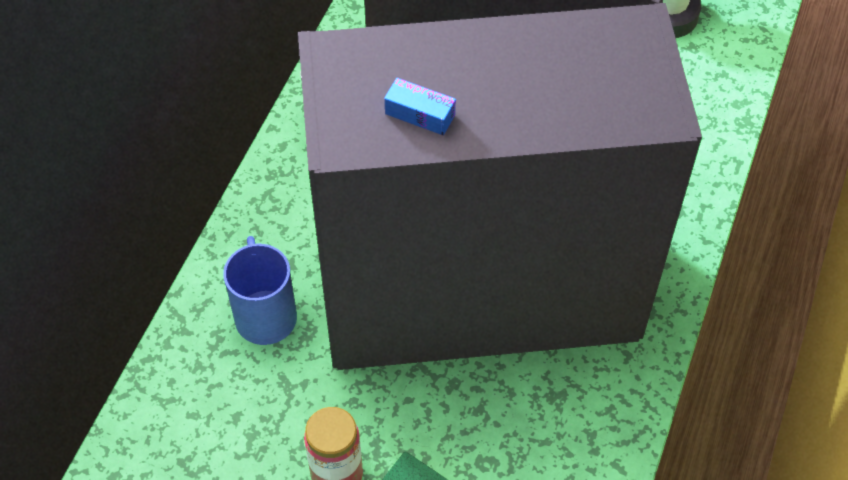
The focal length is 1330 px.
What's the z-distance of the jar at [333, 445] from the camera in m? Answer: 1.47
please estimate depth for the box at [420, 106]
Give it in m. Answer: 1.32
depth from camera for the mug at [258, 281]
Give it in m. Answer: 1.70
Tell me which of the spot at [7, 312] and the spot at [635, 134] is more distant from the lens. Answer: spot at [7, 312]
What's the spatial distance between the spot at [608, 302] and the box at [420, 106] in m? Answer: 0.41
Let me know the depth of the spot at [842, 207]. Give it in m. Answer: 2.54
